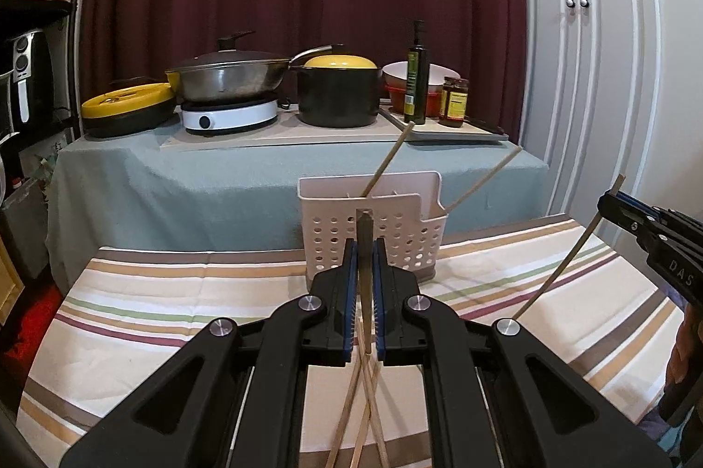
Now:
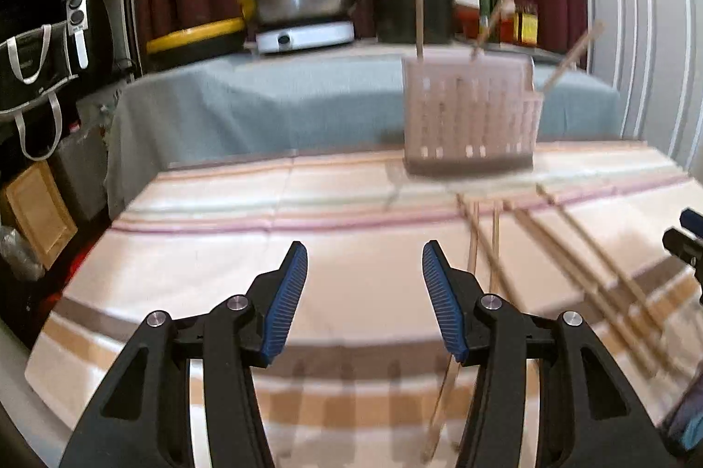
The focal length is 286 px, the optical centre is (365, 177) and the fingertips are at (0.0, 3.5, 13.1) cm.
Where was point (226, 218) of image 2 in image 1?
[151, 325]
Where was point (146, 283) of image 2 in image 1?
[95, 381]
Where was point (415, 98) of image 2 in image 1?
[308, 229]
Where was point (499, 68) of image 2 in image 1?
[396, 198]
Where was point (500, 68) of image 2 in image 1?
[398, 198]
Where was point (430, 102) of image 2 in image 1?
[324, 232]
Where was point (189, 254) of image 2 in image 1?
[125, 359]
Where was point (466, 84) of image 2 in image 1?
[360, 215]
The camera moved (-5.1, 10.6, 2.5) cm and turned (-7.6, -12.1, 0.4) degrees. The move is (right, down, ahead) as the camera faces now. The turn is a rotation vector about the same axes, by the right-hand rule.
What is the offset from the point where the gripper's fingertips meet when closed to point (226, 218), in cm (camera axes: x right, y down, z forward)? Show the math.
Match in image 1: (151, 325)
Lens distortion: too large to triangulate
Depth by eye ≈ 30.3 cm
Right of the camera ≈ -16.2 cm
Down from the camera ≈ 4.7 cm
From the fingertips = (right, down, depth) − fingertips = (-16.2, 4.7, 30.3) − (0.0, 3.5, 13.1) = (-16.2, 1.2, 17.2) cm
Between the fingers? no
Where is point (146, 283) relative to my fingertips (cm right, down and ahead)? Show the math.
Match in image 1: (95, 381)
Lens distortion: too large to triangulate
Depth by eye ≈ 20.7 cm
Right of the camera ≈ -21.8 cm
Down from the camera ≈ 10.6 cm
From the fingertips = (right, down, depth) − fingertips = (-21.8, 10.6, 20.7) − (0.0, 3.5, 13.1) = (-21.8, 7.1, 7.6) cm
Between the fingers? no
